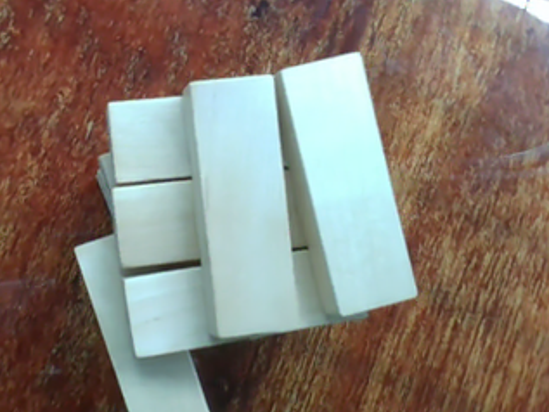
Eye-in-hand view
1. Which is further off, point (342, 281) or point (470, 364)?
point (470, 364)
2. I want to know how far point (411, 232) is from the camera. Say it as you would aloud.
thirty-five centimetres
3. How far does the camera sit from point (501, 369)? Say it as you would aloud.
thirty-six centimetres
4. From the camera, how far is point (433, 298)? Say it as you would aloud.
thirty-five centimetres
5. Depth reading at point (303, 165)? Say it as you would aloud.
twenty-three centimetres
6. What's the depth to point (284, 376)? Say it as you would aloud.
thirty-three centimetres
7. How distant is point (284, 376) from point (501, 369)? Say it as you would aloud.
ten centimetres
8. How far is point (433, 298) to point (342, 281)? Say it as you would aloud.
thirteen centimetres
